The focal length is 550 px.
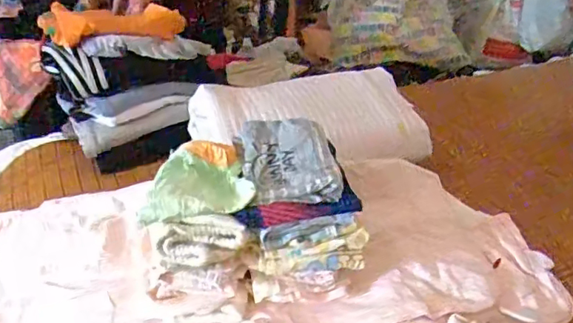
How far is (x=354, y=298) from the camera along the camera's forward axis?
0.77 metres

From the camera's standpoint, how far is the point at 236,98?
0.99 m

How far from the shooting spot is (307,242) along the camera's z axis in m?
0.71

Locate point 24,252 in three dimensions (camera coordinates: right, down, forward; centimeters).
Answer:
(-42.1, 14.7, 87.9)

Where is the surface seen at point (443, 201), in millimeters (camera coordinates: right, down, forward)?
(273, 70, 950)

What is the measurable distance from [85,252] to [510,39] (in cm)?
181.6

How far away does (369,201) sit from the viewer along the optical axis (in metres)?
0.94

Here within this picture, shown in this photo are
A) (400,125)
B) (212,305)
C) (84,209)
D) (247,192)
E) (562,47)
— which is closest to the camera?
(247,192)

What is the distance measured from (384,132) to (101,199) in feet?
1.73

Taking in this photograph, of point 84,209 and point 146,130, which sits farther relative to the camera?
point 146,130

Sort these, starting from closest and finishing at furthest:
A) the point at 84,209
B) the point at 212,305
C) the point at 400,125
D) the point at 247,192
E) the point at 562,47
the point at 247,192 < the point at 212,305 < the point at 84,209 < the point at 400,125 < the point at 562,47

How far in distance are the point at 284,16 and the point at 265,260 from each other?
88.68 inches

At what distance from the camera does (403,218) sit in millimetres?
932

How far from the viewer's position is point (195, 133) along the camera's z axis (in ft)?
3.46

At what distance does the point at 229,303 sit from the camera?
2.485 ft

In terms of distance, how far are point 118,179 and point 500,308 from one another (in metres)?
0.70

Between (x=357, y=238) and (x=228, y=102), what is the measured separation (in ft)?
1.22

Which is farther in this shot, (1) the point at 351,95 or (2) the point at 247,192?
(1) the point at 351,95

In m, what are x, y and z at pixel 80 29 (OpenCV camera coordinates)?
(-0.371, -0.238, 0.985)

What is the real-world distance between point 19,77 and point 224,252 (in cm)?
80.2

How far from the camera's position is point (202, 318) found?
0.74m

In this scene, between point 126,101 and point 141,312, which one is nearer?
point 141,312

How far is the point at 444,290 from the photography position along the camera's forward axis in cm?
78.7
